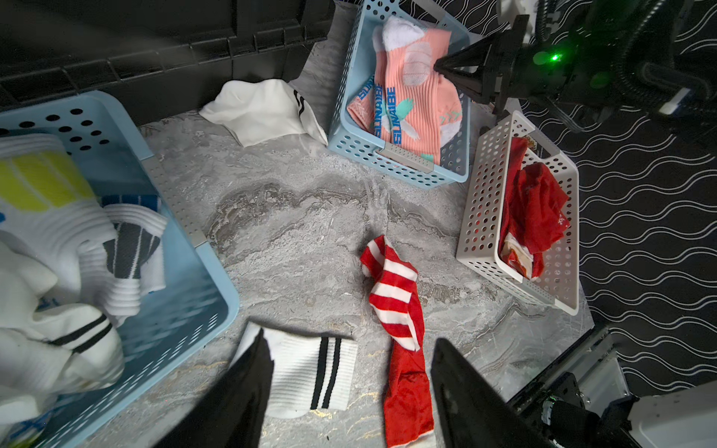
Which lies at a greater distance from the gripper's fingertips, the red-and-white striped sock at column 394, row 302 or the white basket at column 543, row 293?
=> the white basket
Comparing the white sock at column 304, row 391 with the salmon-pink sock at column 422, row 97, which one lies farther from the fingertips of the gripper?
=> the salmon-pink sock
